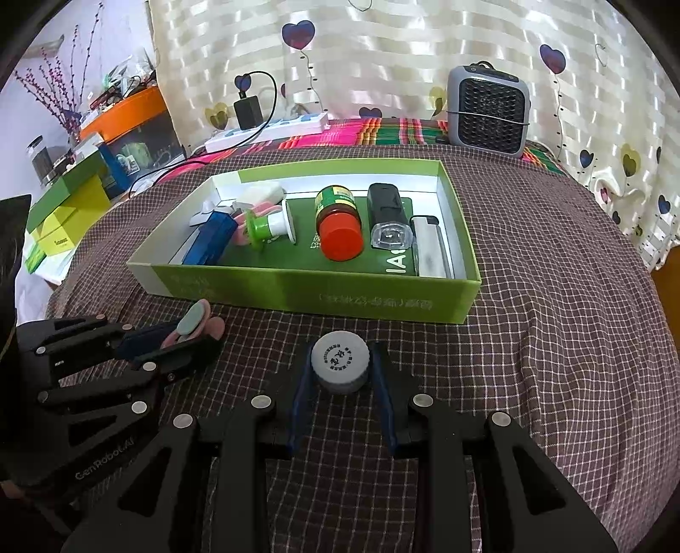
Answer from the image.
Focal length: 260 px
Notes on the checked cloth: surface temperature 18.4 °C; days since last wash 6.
> What's the z-distance of the white power strip @ [268, 130] from the camera? In mm, please.
411 mm
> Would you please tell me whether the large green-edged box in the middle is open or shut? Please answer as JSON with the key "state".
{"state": "open"}
> Which one is closer up, the grey fan heater @ [489, 111] or the small round grey-capped jar @ [340, 355]?
The small round grey-capped jar
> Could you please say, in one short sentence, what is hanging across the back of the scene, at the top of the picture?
It is a pale curtain decorated with hearts.
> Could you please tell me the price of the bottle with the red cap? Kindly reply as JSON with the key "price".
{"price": "cannot be determined from the photo"}
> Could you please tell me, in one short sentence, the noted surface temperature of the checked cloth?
The noted surface temperature of the checked cloth is 18.4 °C.
